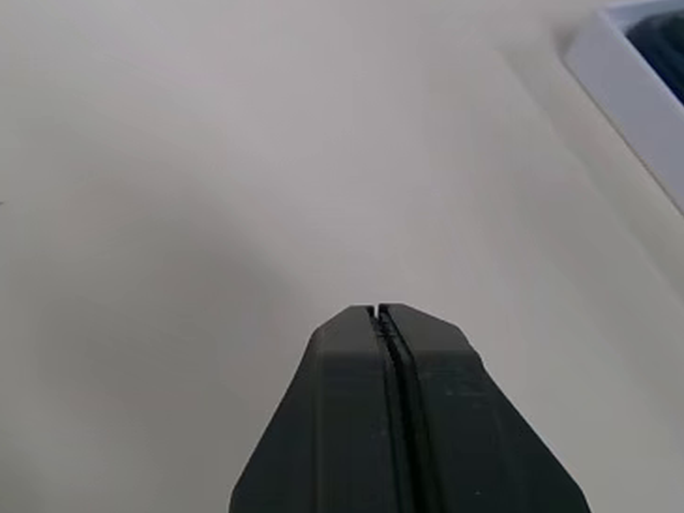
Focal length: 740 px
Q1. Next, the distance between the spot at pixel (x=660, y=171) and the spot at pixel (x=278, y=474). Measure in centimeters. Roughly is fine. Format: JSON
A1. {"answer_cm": 18}

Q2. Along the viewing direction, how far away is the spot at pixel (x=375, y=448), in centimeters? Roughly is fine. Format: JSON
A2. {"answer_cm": 7}

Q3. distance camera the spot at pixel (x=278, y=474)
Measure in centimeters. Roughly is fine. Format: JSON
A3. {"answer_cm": 6}

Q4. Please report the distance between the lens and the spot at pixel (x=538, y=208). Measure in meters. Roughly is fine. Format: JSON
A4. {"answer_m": 0.20}

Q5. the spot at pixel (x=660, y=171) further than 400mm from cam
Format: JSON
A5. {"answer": false}

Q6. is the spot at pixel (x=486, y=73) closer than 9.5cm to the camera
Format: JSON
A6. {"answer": false}

